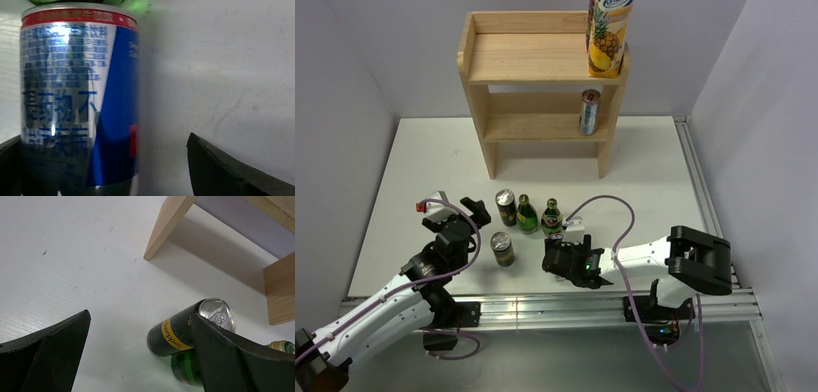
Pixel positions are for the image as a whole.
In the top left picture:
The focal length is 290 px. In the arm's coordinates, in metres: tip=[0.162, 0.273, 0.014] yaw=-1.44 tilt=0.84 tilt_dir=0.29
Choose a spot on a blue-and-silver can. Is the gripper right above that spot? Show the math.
Blue-and-silver can: pixel (75, 124)
Spot straight below the gripper: (107, 143)
Offset right in the picture: about -0.002 m
Offset up in the picture: about 0.014 m
Picture right, in the arm's axes = (cos(yaw), sin(yaw)) = (cos(-1.44), sin(-1.44)) = (0.130, -0.991)
Picture up, in the arm's axes = (-sin(yaw), cos(yaw)) = (0.991, 0.130)
Move = offset right * picture right + offset up * picture up = -0.002 * (0.130, -0.991) + 0.014 * (0.991, 0.130) = (0.014, 0.004) m
Goal = tip + move = (0.162, 0.273) + (0.014, 0.004) = (0.176, 0.277) m
Length of the move = sqrt(0.014^2 + 0.004^2) = 0.015 m
Lined up (within 0.02 m)? 0.015 < 0.02, so yes
